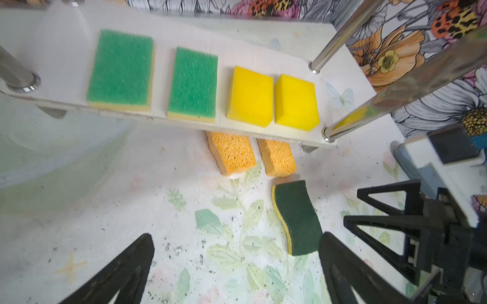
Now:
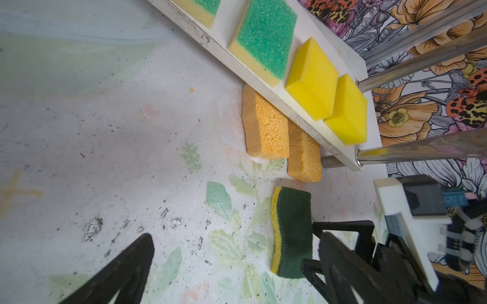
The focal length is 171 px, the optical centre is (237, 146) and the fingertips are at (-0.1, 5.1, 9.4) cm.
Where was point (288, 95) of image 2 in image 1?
[231, 121]
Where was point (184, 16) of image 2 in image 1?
[130, 114]
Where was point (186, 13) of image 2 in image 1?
[130, 111]
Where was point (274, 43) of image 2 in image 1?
[199, 94]
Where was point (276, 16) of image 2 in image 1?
[196, 71]
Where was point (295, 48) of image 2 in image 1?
[229, 77]
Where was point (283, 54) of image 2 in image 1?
[210, 97]
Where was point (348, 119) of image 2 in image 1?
[292, 114]
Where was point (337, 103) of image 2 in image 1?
[278, 104]
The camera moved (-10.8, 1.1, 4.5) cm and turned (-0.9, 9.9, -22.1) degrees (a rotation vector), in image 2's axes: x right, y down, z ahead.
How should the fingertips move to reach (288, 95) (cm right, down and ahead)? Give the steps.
In image 1: (231, 121)
Lens distortion: small
Corrected for the turn = (231, 121) rotated by (0.9, -9.9, 22.1) degrees = (212, 112)
Shift in x = 212 - 288 = -76 px
Pixels from centre = 212 - 237 = -25 px
Depth = (focal length * move right - pixels from centre * move ahead) / shift = (171 * (-10.8) - (-25) * 4.5) / (-76) = (-1846.8 - (-112.5)) / (-76) = -1734.3 / (-76) = 22.8 cm
Right of the camera: about 6.7 cm
Down from the camera: about -6.4 cm
Offset = (right, down, depth) - fingertips = (6.7, -6.4, 22.8) - (-0.1, 5.1, 9.4) = (6.8, -11.5, 13.4) cm
Between the fingers? no
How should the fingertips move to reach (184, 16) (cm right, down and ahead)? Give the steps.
In image 1: (130, 114)
Lens distortion: small
Corrected for the turn = (130, 114) rotated by (0.9, -9.9, 22.1) degrees = (108, 58)
Shift in x = 108 - 184 = -76 px
Pixels from centre = 108 - 237 = -129 px
Depth = (focal length * move right - pixels from centre * move ahead) / shift = (171 * (-10.8) - (-129) * 4.5) / (-76) = (-1846.8 - (-580.5)) / (-76) = -1266.3 / (-76) = 16.7 cm
Right of the camera: about -5.2 cm
Down from the camera: about -11.9 cm
Offset = (right, down, depth) - fingertips = (-5.2, -11.9, 16.7) - (-0.1, 5.1, 9.4) = (-5.1, -17.0, 7.3) cm
Between the fingers? no
